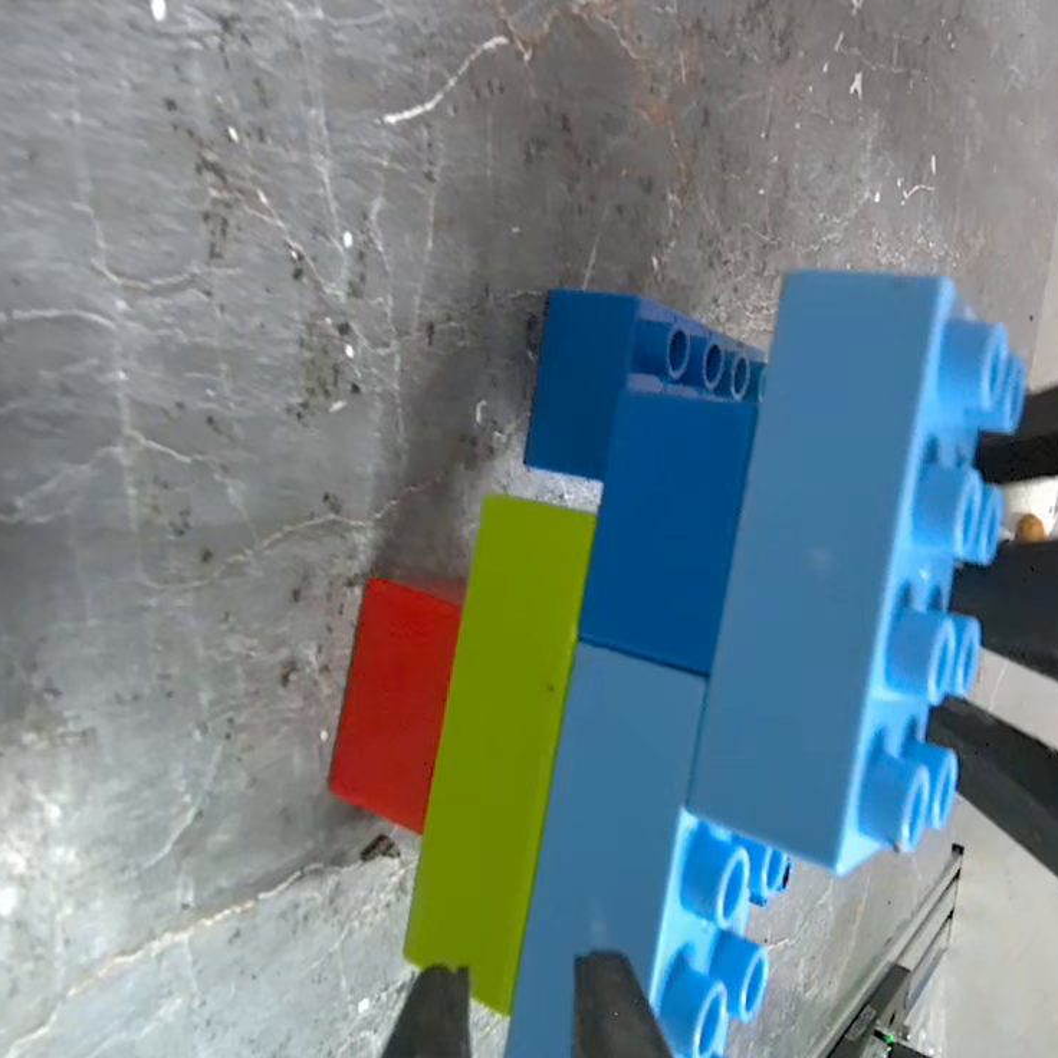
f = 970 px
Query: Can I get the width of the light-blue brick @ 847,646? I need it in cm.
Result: 2.6 cm
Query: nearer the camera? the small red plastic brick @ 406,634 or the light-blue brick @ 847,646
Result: the light-blue brick
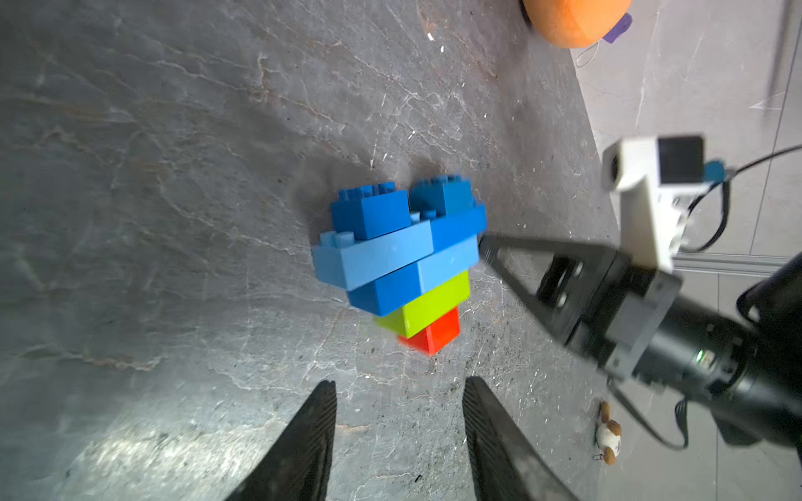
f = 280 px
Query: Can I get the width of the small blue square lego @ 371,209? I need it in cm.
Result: 2.7 cm
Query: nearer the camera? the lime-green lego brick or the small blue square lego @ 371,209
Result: the small blue square lego
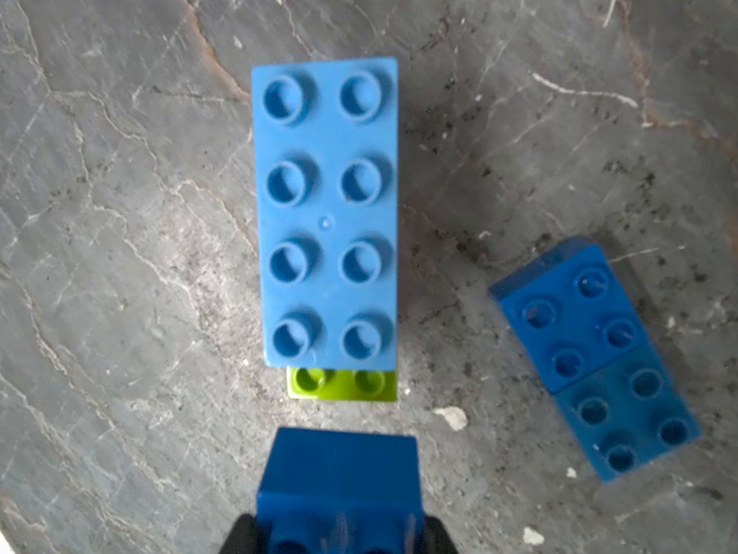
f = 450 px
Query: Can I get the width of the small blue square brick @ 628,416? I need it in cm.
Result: 3.1 cm
